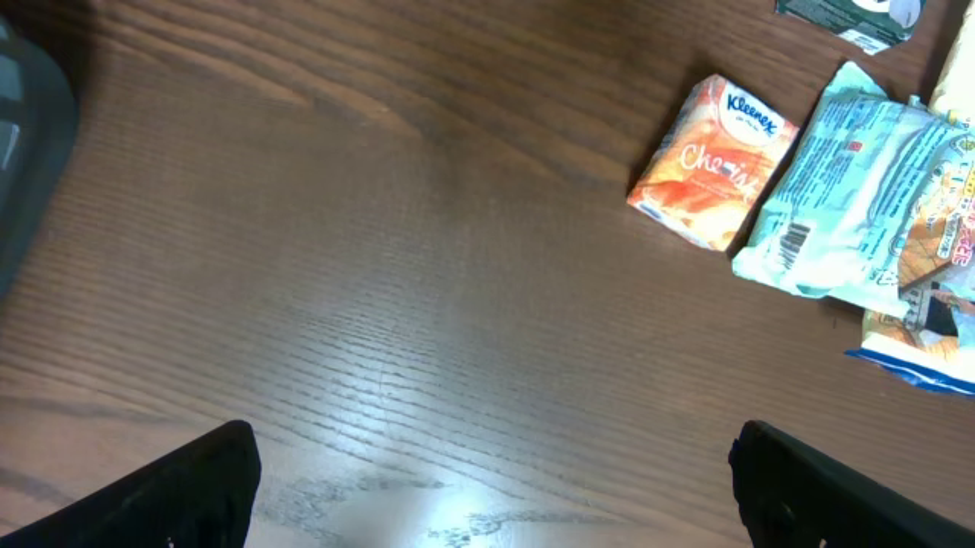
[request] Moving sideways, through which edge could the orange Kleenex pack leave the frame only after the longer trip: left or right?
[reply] Left.
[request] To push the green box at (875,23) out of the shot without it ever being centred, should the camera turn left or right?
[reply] Left.
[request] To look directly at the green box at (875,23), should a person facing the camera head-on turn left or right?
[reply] Left.
